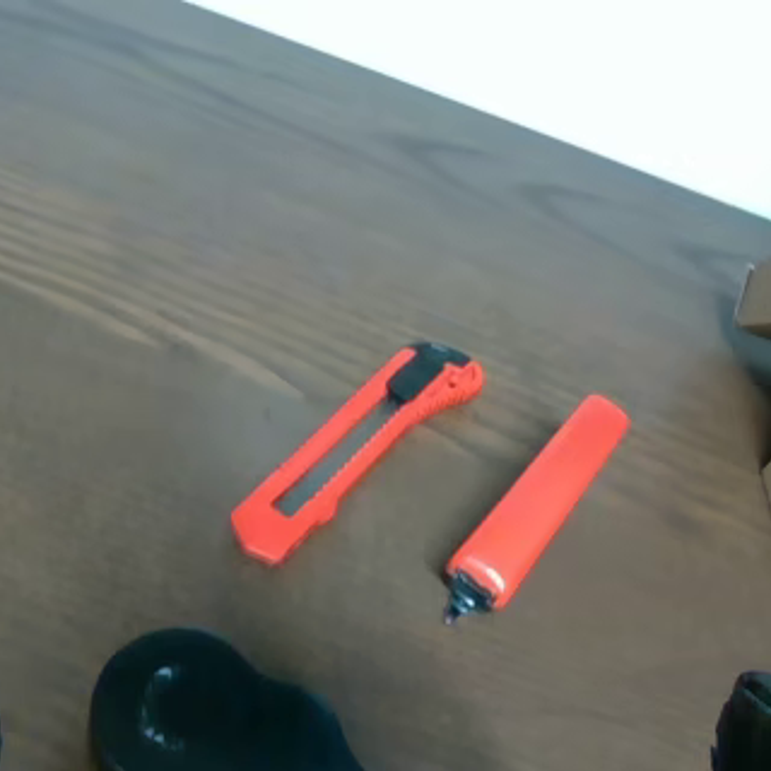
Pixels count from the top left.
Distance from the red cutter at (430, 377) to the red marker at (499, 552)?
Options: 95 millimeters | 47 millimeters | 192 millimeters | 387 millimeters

95 millimeters

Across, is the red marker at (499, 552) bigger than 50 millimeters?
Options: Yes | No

No

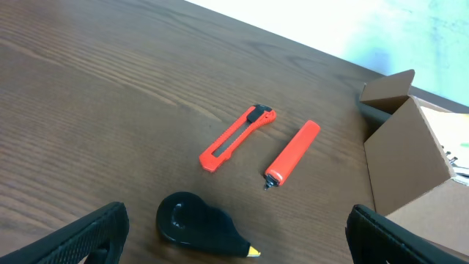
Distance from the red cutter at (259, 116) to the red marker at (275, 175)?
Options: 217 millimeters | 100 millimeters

100 millimeters

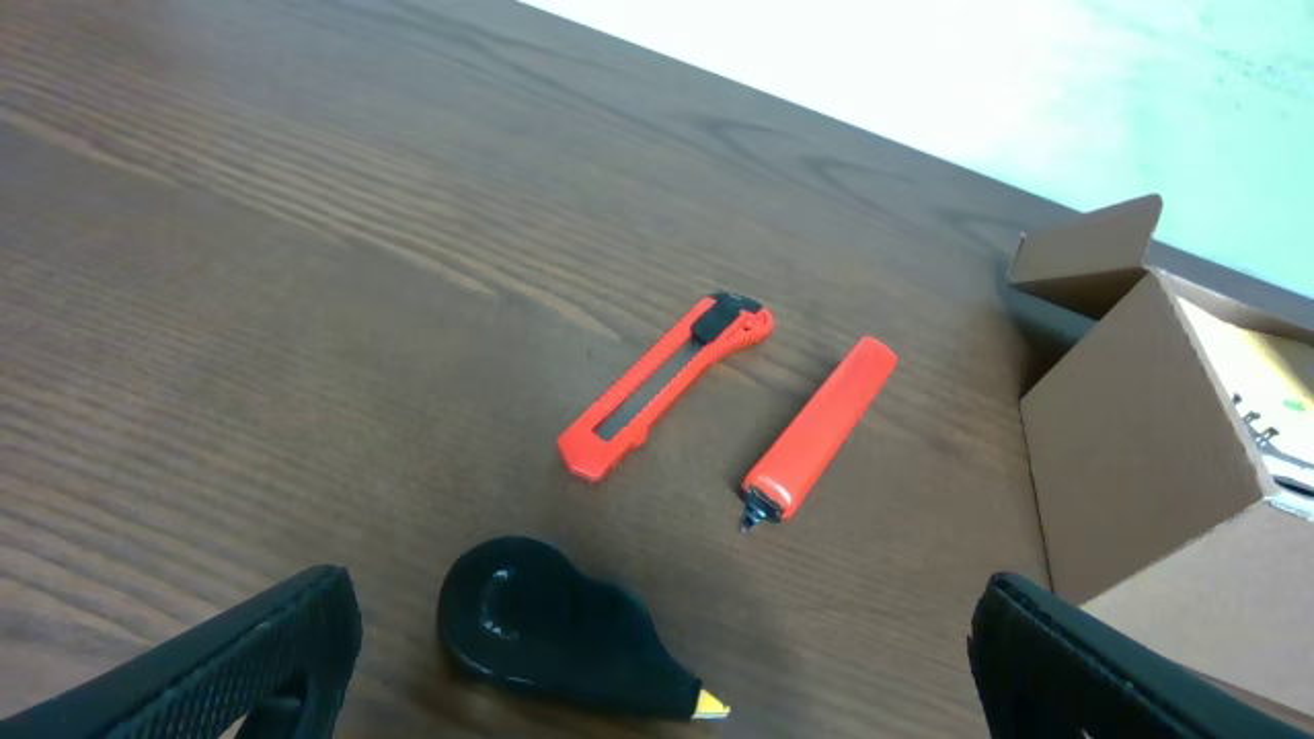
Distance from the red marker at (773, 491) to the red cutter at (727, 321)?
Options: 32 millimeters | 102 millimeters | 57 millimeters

102 millimeters

